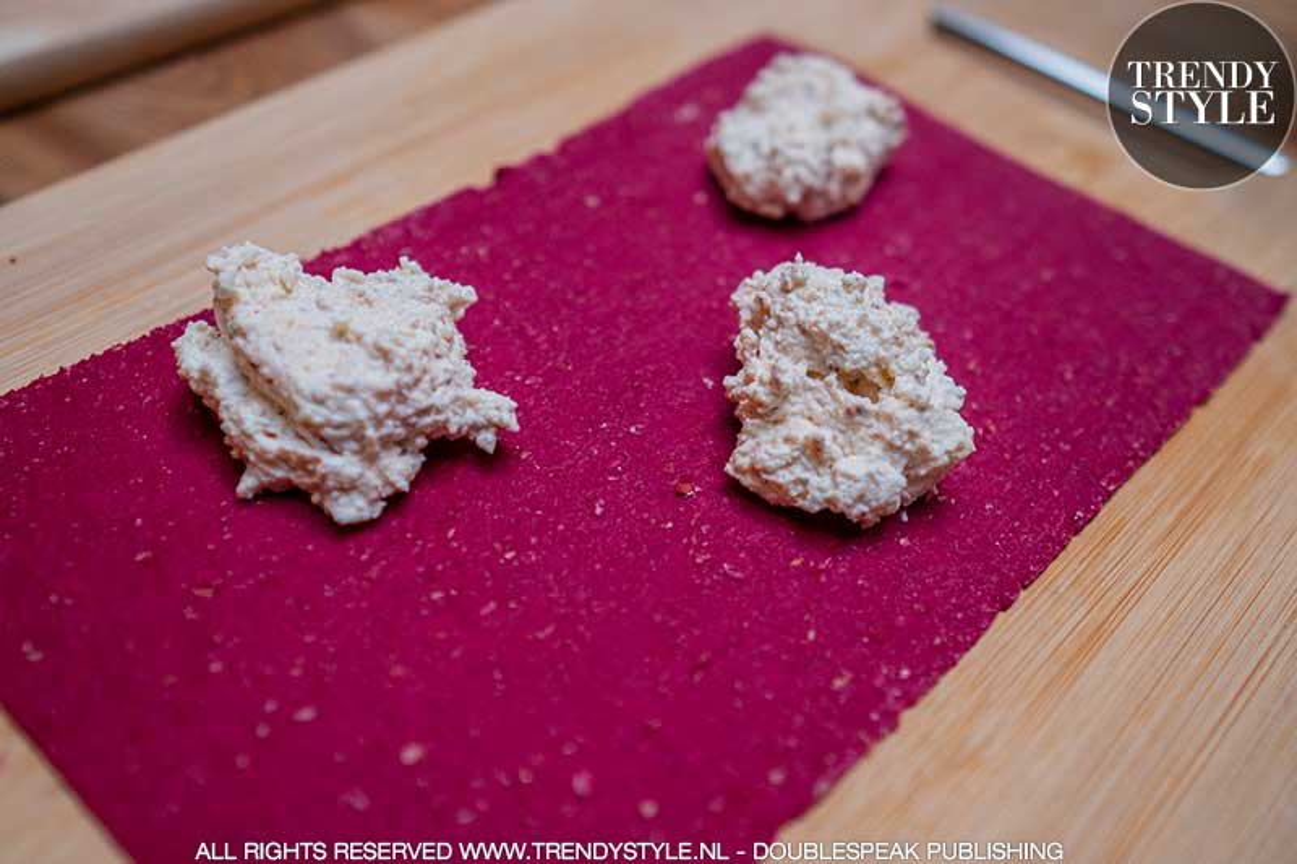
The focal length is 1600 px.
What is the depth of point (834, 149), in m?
0.251
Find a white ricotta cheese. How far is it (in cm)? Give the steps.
Position in the image: (336, 376)
Opposite edges: (184, 334), (514, 428)
Size in pixels = √((514 - 184)² + (428 - 334)²) = 343 px
True size ≈ 4.3 cm
Depth = focal length · true size / size in pixels = 1600 · 4.3 / 343 = 20.1 cm
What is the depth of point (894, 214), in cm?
26.0
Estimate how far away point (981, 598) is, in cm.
20.7
